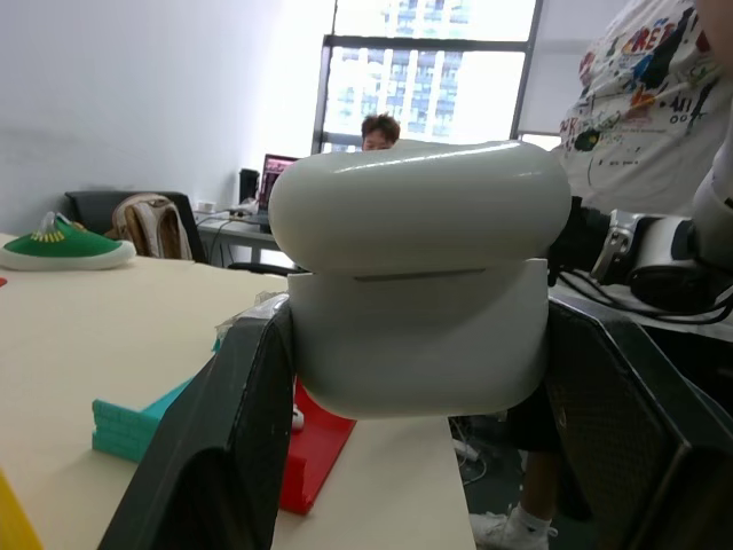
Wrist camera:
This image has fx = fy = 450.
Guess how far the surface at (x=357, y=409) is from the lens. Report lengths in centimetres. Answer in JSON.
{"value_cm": 9}
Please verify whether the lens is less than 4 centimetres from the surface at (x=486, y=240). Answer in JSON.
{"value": false}
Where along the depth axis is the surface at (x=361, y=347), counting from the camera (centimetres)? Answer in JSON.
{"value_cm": 9}
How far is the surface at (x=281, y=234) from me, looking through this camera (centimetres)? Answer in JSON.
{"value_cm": 8}
